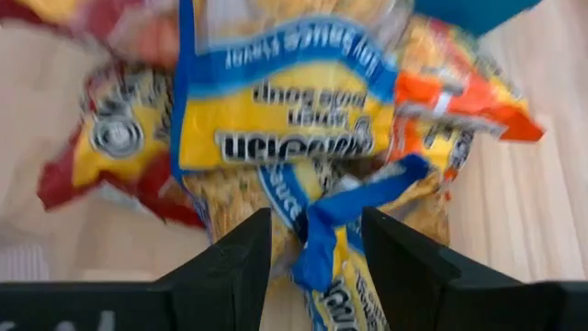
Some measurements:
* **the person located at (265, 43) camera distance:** not in the image
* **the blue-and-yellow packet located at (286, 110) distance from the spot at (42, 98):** 17.8 centimeters
